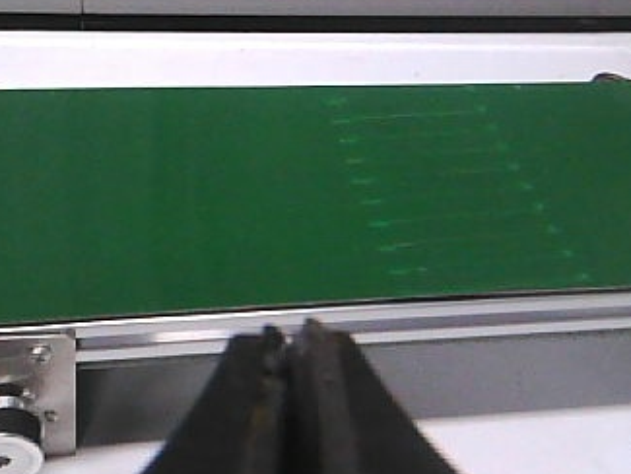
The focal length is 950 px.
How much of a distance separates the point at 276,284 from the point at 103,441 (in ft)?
0.322

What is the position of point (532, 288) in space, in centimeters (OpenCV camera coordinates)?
(8.6, 2.0, 38.0)

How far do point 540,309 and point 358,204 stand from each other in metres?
0.086

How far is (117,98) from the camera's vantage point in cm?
44.6

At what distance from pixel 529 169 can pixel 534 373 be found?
0.305ft

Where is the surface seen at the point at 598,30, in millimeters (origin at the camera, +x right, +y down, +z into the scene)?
(211, -154, 709)

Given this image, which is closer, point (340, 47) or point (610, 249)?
point (610, 249)

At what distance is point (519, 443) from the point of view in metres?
0.414

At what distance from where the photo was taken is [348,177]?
1.380 ft

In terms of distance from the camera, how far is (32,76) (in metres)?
0.573

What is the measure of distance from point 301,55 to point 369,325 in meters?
0.304

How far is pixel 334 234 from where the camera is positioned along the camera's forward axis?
391 mm

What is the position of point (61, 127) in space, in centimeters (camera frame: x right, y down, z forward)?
(-11.5, -4.9, 42.5)

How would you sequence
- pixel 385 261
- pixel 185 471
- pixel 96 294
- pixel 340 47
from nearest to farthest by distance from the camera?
pixel 185 471
pixel 96 294
pixel 385 261
pixel 340 47

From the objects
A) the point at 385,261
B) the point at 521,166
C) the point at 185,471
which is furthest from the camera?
the point at 521,166

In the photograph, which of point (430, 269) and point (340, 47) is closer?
point (430, 269)

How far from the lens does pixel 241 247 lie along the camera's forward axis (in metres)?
0.379

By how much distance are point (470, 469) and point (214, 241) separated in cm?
14.1

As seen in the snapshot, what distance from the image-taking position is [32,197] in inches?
15.23

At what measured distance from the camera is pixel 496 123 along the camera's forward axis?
0.466m

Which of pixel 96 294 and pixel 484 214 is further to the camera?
pixel 484 214

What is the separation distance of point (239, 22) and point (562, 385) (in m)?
0.341

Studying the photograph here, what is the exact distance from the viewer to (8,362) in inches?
13.35
